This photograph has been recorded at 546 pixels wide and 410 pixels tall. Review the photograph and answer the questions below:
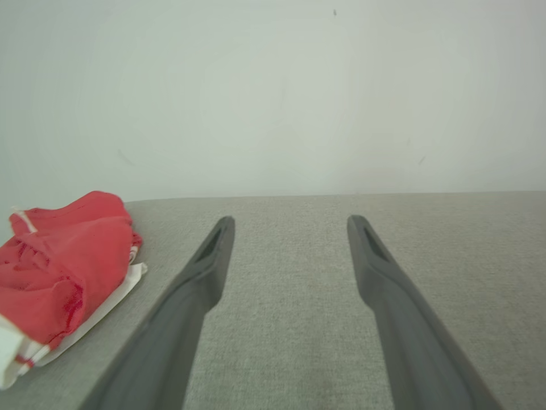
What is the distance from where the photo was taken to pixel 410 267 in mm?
234

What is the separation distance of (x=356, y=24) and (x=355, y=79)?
0.080m

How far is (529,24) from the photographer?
0.421 m

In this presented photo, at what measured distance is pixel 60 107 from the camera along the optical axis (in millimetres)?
521

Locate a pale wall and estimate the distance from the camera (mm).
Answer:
(286, 90), 488 mm

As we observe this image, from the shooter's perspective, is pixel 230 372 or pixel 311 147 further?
pixel 311 147

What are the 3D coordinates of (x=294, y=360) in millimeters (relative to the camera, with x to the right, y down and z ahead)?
(14, 99, 171)

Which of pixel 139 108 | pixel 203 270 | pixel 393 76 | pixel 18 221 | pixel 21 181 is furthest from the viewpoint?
pixel 21 181

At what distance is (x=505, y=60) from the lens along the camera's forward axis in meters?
0.446

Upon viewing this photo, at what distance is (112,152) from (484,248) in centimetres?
61.3

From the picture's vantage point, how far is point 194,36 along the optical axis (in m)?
0.462

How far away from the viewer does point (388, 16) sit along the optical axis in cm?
43.3

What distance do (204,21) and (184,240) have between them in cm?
36.4

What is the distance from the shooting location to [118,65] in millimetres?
486

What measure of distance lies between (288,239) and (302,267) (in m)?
0.048

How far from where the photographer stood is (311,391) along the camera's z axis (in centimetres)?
15.5

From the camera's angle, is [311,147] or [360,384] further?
[311,147]

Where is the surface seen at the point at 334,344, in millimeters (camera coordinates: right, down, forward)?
(41, 93, 178)
